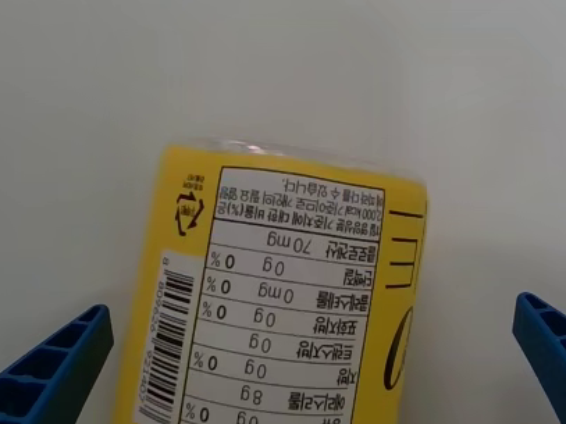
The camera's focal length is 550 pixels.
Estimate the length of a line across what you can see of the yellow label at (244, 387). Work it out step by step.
Physical size: about 5.7 cm
Endpoints: (122, 368), (397, 411)
Apparent size = sqrt((397 - 122)^2 + (411 - 368)^2) = 278 px
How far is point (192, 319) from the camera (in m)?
0.10
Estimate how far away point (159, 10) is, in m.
0.16
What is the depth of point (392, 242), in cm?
10.6
